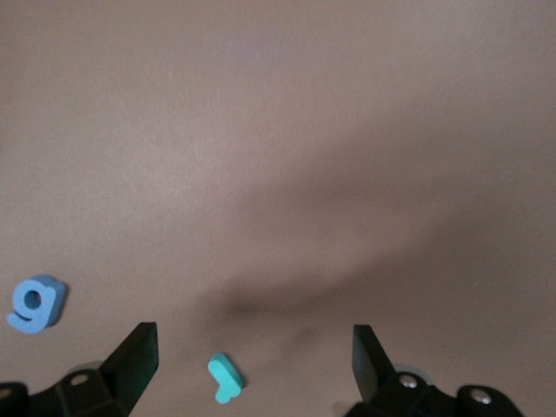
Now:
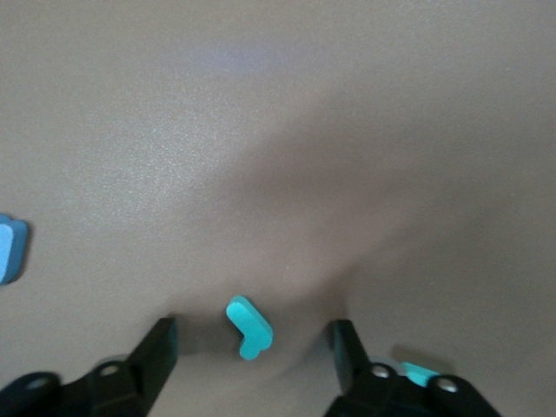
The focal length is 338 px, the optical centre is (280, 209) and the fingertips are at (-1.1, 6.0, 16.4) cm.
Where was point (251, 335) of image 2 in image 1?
[225, 386]
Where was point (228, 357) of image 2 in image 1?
[206, 399]
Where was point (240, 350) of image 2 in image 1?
[216, 395]
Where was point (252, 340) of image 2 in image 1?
[225, 389]
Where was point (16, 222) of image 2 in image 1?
[58, 284]
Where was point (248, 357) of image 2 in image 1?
[221, 401]
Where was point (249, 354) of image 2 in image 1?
[223, 399]
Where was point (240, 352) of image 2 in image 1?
[216, 397]
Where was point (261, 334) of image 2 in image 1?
[232, 386]
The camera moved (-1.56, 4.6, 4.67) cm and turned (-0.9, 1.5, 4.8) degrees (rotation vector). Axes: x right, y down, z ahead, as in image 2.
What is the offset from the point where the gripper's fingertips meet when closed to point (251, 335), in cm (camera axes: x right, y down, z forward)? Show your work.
Match in image 1: (225, 386)
Lens distortion: small
Corrected for the turn = (225, 386) rotated by (0.9, -1.5, -4.8) degrees = (231, 384)
Shift in y = 384 - 335 = 49 px
Pixels from centre = 384 - 209 = 175 px
Depth = (focal length * move down - pixels from centre * move ahead) / shift = (338 * 4.6 - 175 * 4.67) / 49 = (1554.8 - 817.25) / 49 = 737.55 / 49 = 15.1 cm
Right of the camera = (x - centre x) * depth / focal length = (251 - 280) * 15.1 / 338 = -1.3 cm
Down from the camera = (y - centre y) * depth / focal length = (335 - 209) * 15.1 / 338 = 5.6 cm
From the fingertips = (right, down, depth) - fingertips = (-1.3, 5.6, 15.1) - (-1.1, 6.0, 16.4) = (-0.2, -0.4, -1.3) cm
If I closed now, would that point be between the fingertips? yes
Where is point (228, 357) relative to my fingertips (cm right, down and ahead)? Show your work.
Match in image 1: (206, 399)
Lens distortion: small
Corrected for the turn = (206, 399) rotated by (0.9, -1.5, -4.8) degrees = (213, 399)
Shift in y = 399 - 357 = 42 px
Pixels from centre = 399 - 209 = 190 px
Depth = (focal length * move down - pixels from centre * move ahead) / shift = (338 * 4.6 - 190 * 4.67) / 42 = (1554.8 - 887.3) / 42 = 667.5 / 42 = 15.9 cm
Right of the camera = (x - centre x) * depth / focal length = (228 - 280) * 15.9 / 338 = -2.4 cm
Down from the camera = (y - centre y) * depth / focal length = (357 - 209) * 15.9 / 338 = 7.0 cm
From the fingertips = (right, down, depth) - fingertips = (-2.4, 7.0, 15.9) - (-1.1, 6.0, 16.4) = (-1.3, 1.0, -0.5) cm
If I closed now, would that point be between the fingertips? yes
